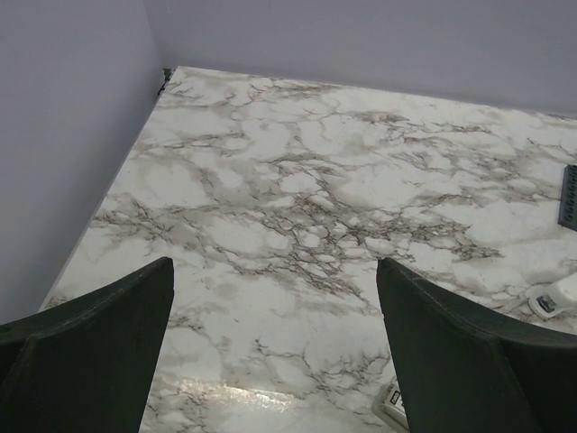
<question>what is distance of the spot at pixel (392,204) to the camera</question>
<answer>About 50.5 cm</answer>
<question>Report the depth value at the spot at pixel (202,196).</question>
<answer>About 49.8 cm</answer>
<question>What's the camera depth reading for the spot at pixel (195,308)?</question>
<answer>About 40.6 cm</answer>
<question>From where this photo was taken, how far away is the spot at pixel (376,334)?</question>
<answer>About 39.9 cm</answer>
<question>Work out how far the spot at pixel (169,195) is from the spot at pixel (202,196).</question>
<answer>About 4.6 cm</answer>
